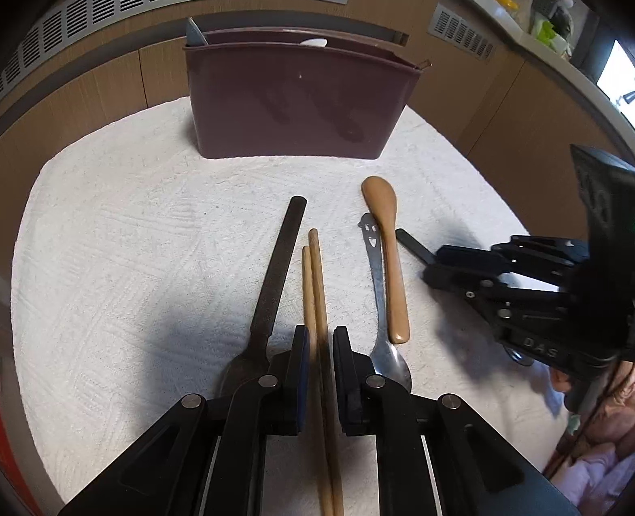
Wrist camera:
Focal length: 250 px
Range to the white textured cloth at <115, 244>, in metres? roughly 0.135 metres
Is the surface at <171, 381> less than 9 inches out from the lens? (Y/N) Y
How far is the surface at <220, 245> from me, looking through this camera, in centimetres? roughly 15.2 centimetres
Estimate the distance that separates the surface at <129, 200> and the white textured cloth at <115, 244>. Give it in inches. roughly 1.7 inches
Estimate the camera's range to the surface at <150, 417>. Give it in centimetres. roughly 9.1 centimetres
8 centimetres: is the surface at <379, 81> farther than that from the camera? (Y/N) Y
